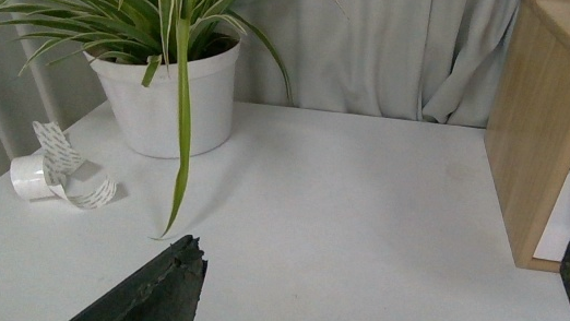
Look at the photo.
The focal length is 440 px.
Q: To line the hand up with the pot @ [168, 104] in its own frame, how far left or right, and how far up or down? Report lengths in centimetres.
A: Left by 19.5 cm, down by 10.9 cm.
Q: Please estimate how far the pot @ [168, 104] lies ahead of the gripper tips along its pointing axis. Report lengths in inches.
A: 14.7 in.
